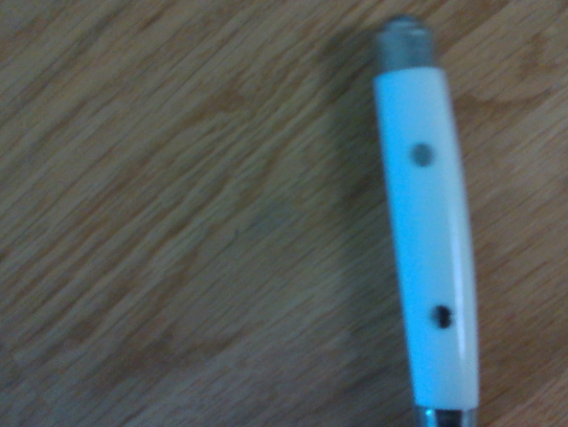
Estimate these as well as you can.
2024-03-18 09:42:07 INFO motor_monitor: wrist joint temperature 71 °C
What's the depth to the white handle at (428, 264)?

13.4 cm.

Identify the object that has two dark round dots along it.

It looks like the white handle of a utensil or tool, with metal at both ends.

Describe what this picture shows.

A slightly blurry view of a white handle with metal ends and two rivet-like dots, lying on a wood-grain surface.

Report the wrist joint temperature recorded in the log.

The wrist joint temperature was logged as 71 °C.

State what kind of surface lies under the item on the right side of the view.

a brown wood-grain surface

